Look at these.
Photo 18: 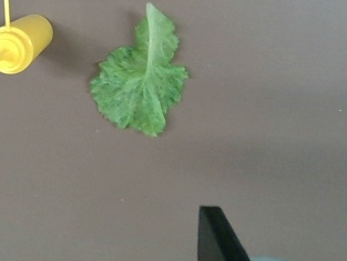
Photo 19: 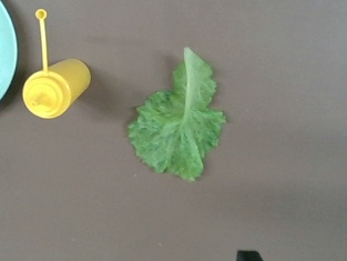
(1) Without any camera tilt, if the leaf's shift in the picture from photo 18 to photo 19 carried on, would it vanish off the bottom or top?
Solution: Bottom.
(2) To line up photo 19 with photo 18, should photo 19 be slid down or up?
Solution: Up.
